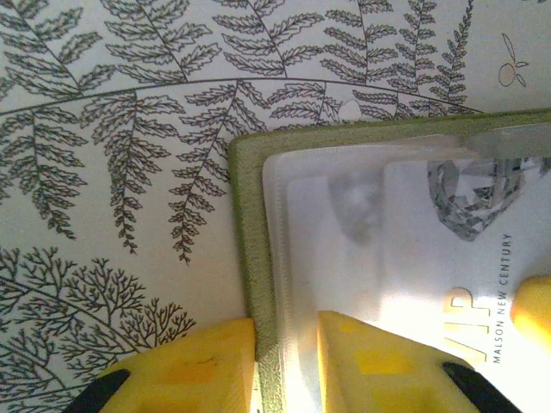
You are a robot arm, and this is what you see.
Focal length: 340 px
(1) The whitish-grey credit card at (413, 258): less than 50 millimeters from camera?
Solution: no
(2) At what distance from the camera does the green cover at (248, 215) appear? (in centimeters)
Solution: 8.6 centimeters
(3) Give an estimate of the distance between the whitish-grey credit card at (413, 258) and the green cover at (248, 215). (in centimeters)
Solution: 5.3 centimeters
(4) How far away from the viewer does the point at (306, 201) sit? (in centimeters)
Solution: 9.0 centimeters
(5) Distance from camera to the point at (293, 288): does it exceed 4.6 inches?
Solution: no
